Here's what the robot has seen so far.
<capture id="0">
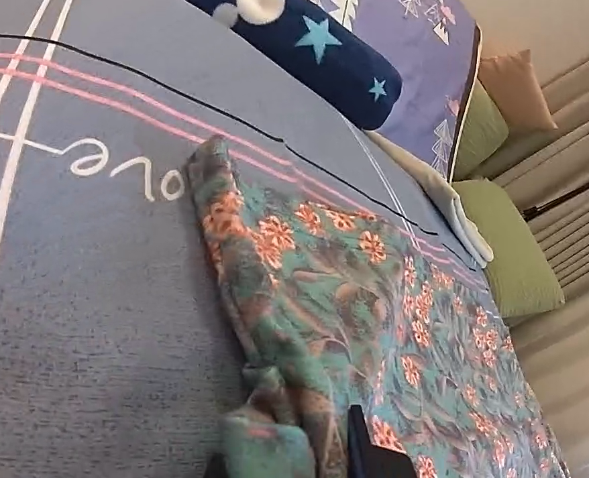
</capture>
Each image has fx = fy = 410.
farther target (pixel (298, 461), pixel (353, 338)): Pixel (353, 338).
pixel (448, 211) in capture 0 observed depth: 50.2 cm.
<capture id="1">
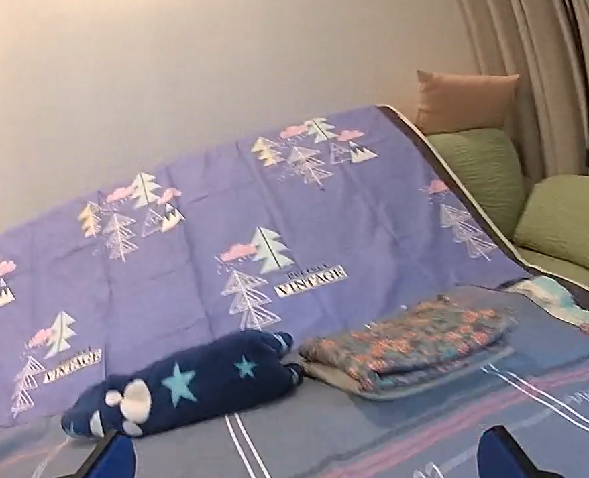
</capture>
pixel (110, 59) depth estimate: 127.3 cm.
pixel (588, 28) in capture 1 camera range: 90.5 cm.
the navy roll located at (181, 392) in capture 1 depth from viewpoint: 50.9 cm.
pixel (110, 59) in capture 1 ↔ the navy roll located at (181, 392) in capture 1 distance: 125.3 cm.
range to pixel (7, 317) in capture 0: 7.9 cm.
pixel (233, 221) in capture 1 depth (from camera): 111.4 cm.
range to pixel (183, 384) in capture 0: 10.3 cm.
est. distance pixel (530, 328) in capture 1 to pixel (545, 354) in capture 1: 8.8 cm.
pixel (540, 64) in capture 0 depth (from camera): 147.2 cm.
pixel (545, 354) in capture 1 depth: 46.2 cm.
